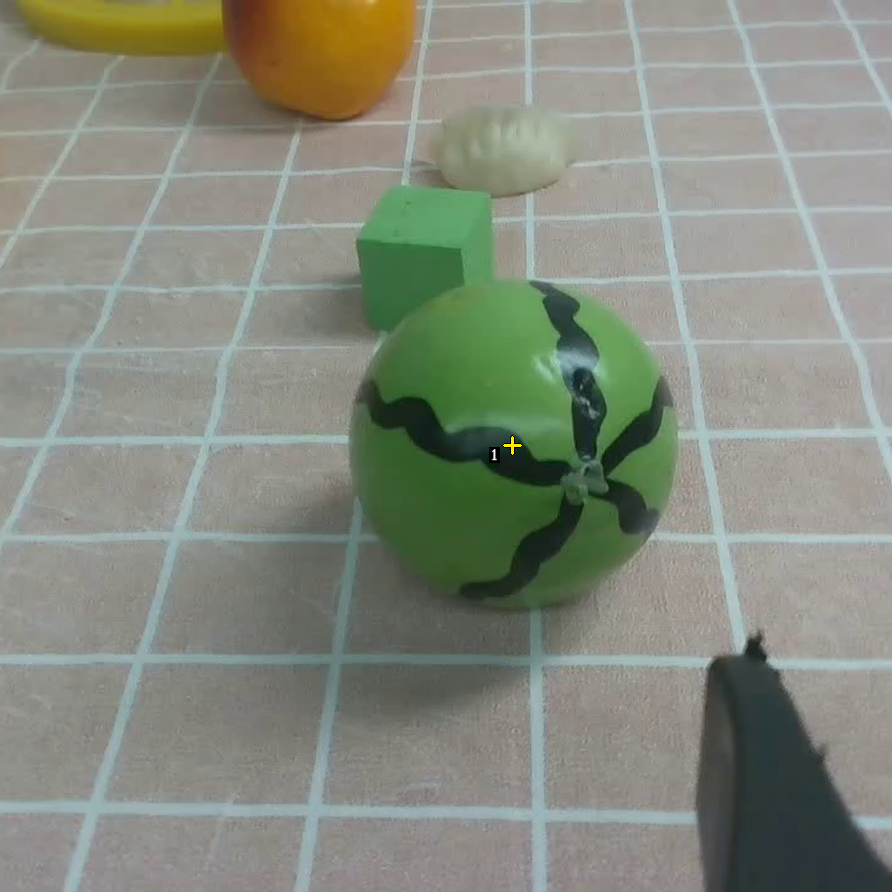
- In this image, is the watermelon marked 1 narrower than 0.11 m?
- yep
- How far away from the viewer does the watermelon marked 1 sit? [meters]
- around 0.227 m
